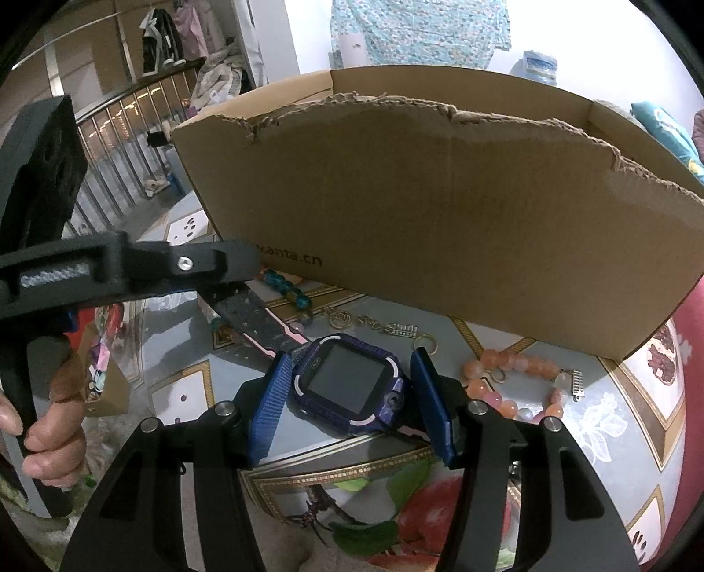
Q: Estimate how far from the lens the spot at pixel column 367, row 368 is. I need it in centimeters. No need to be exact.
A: 12 centimeters
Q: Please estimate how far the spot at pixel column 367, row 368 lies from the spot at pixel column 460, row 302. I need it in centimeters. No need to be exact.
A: 6 centimeters
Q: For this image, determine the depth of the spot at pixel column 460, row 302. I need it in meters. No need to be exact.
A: 0.13 meters
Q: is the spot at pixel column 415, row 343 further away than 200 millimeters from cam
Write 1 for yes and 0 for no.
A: 0
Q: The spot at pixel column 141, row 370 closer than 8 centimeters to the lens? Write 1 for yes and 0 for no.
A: 0
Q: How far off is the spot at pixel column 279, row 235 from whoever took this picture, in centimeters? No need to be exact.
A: 15 centimeters
